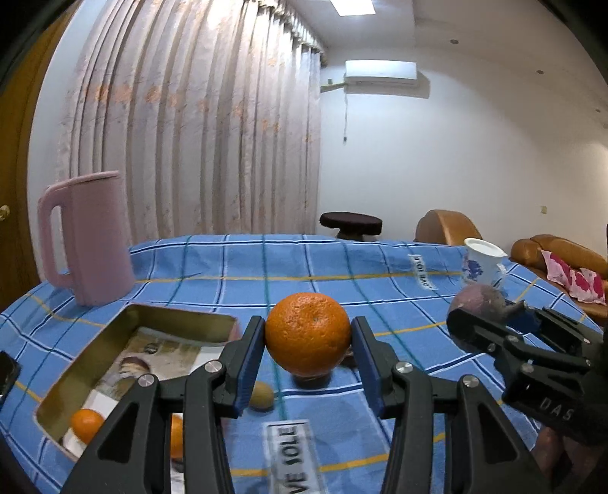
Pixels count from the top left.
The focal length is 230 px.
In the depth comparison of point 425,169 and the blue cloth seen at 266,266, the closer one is the blue cloth seen at 266,266.
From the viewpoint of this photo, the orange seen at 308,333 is 10.6 cm away.
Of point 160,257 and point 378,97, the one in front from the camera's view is point 160,257.
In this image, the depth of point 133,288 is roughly 34.3 cm.
